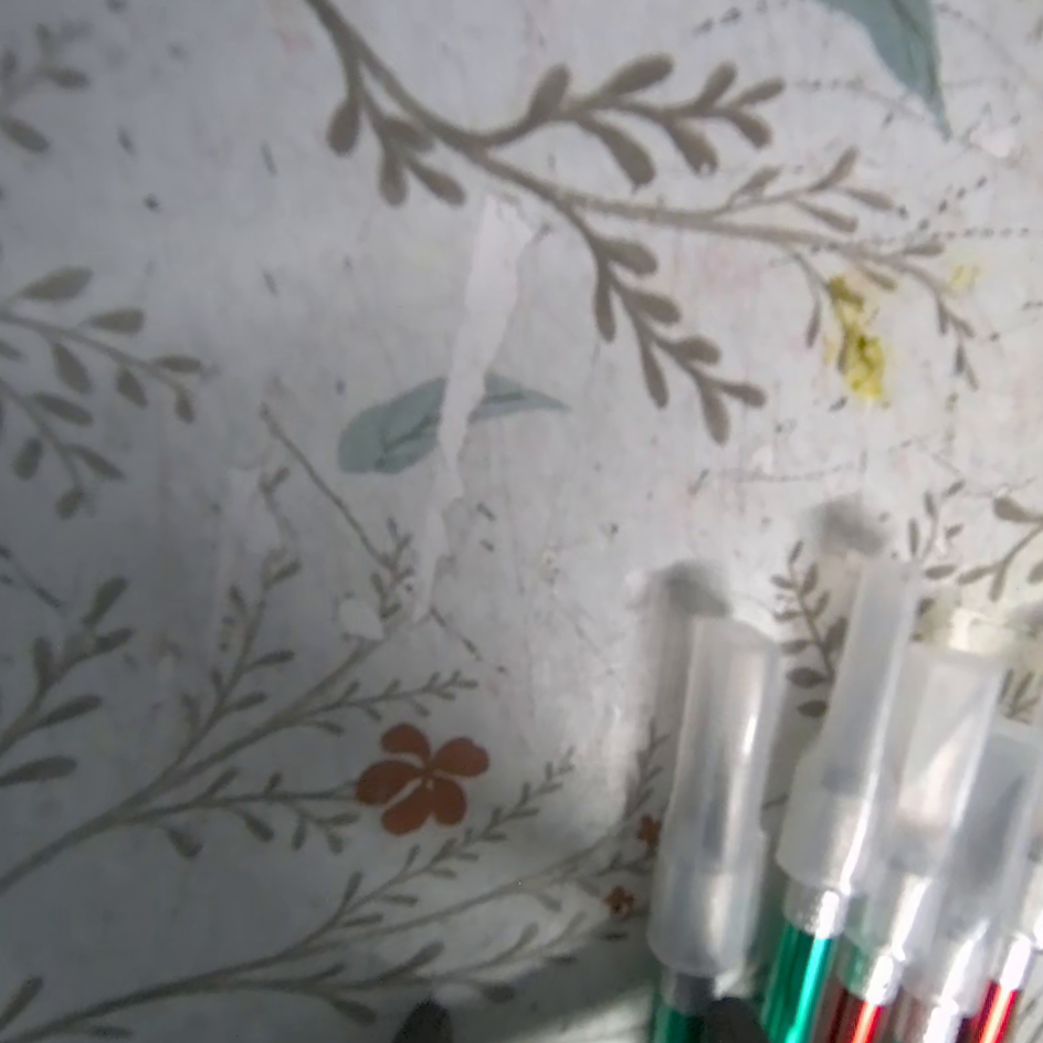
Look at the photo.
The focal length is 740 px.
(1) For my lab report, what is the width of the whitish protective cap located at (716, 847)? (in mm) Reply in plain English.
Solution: roughly 11 millimetres
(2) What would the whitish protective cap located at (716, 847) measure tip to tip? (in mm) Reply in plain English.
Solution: 45 millimetres or so.
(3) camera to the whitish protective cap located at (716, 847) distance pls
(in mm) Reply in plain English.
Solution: It's about 95 millimetres away.
